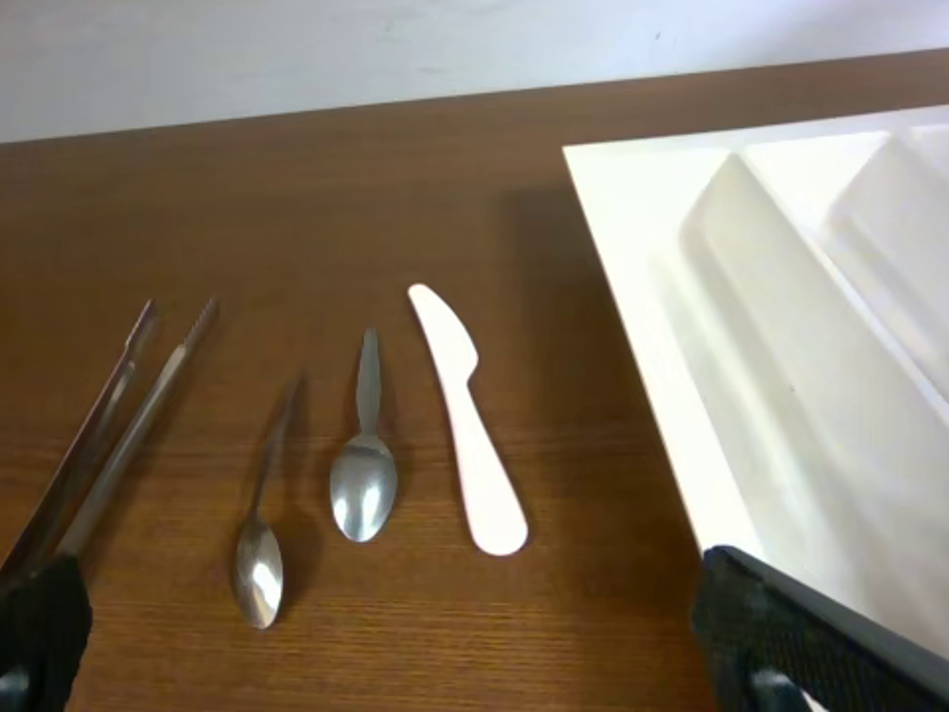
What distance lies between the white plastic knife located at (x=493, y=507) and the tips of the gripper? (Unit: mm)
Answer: The fingertips are 176 mm from the white plastic knife located at (x=493, y=507).
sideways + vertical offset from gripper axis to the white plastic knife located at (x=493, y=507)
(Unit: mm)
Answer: The alignment correction needed for the white plastic knife located at (x=493, y=507) in the tool frame is 41 mm to the right and 99 mm down.
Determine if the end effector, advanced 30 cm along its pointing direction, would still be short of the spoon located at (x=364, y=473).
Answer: no
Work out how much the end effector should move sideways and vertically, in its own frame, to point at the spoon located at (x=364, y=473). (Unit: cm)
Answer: The sideways and vertical offset from the gripper's axis to the spoon located at (x=364, y=473) is 1.3 cm to the left and 9.0 cm down.
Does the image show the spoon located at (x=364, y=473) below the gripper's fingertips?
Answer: No.
